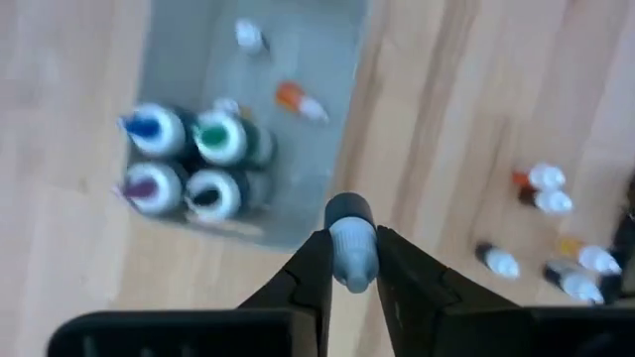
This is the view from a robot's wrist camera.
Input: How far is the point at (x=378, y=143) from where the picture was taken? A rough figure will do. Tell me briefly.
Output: The point at (x=378, y=143) is at a depth of 11in.
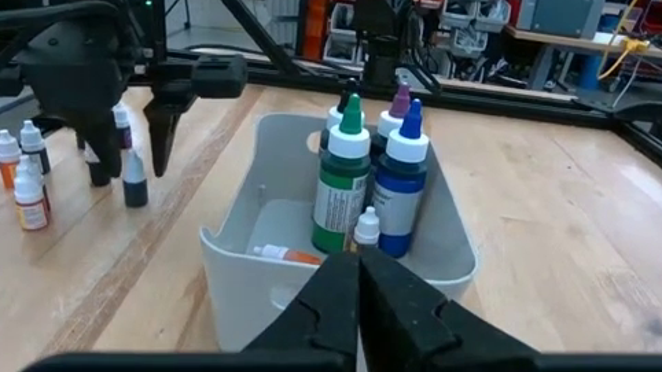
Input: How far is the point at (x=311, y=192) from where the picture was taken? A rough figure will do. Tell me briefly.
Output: The point at (x=311, y=192) is at a depth of 16in.
